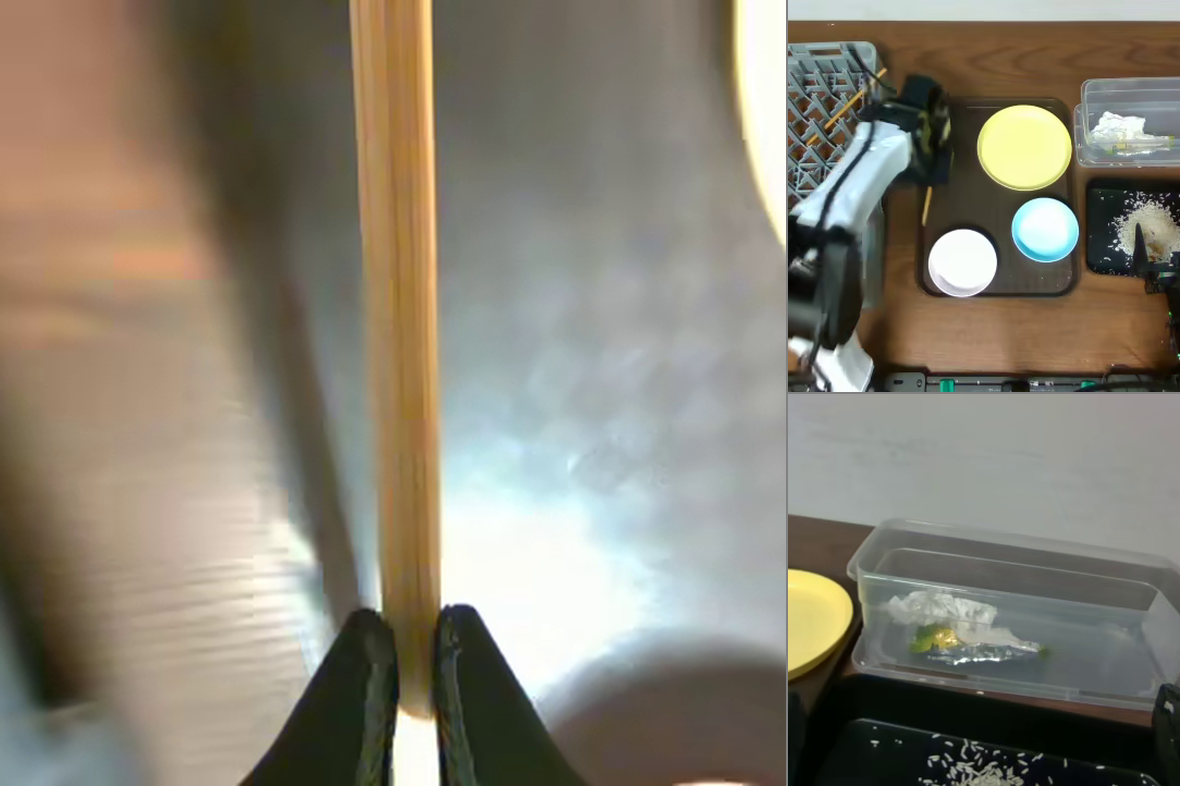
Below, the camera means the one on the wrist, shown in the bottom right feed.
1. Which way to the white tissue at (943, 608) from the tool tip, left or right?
Left.
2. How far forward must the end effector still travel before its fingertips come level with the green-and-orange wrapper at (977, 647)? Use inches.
Approximately 8.1 in.
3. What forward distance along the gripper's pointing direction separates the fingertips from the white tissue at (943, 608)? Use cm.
Approximately 19.8 cm.
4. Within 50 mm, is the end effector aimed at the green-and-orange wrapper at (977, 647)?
Nope.
